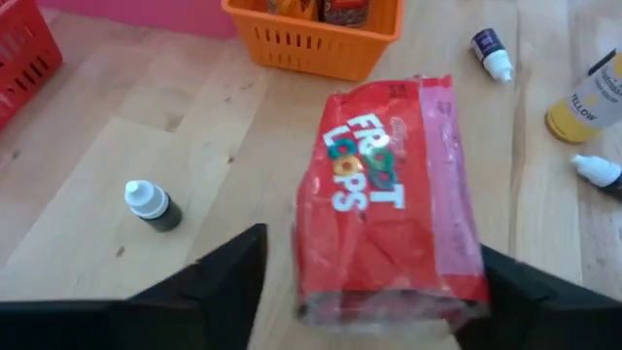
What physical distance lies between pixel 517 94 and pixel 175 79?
272 millimetres

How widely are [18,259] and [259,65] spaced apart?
7.67 inches

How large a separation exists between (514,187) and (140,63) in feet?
0.950

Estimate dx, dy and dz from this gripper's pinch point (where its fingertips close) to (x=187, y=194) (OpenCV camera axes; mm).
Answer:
(-90, -8, 88)

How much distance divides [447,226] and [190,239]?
0.156 metres

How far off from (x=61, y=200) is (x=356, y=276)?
203 mm

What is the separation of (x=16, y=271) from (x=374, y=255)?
0.207 metres

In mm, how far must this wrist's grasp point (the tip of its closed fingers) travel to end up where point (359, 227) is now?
38

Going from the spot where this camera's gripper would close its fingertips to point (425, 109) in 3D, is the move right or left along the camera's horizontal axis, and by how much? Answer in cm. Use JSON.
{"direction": "right", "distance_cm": 2.0}

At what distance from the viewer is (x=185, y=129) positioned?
218mm

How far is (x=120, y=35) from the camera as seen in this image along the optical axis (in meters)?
0.250

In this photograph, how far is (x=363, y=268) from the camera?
69 millimetres

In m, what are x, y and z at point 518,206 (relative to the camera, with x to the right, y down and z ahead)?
(0.139, 0.019, 0.212)

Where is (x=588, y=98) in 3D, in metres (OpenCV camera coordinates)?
(0.180, -0.052, 0.204)

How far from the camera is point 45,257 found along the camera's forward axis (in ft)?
0.576

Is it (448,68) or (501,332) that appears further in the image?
(448,68)

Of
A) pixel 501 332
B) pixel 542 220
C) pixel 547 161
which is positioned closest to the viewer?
pixel 501 332

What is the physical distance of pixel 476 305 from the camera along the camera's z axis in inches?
2.69

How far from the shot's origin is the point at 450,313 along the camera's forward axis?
7.1cm

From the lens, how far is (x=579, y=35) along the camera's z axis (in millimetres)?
293

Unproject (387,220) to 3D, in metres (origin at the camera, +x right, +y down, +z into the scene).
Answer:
(0.017, 0.010, 0.073)

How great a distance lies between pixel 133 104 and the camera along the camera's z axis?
22.3 centimetres

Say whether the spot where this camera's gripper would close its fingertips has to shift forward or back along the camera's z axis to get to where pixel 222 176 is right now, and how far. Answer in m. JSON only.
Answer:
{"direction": "forward", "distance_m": 0.096}

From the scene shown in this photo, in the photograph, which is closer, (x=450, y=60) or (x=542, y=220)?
(x=542, y=220)

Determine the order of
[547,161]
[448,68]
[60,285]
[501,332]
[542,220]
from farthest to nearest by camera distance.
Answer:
[448,68], [547,161], [542,220], [60,285], [501,332]

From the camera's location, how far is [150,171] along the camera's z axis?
0.202m

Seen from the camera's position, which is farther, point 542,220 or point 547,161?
point 547,161
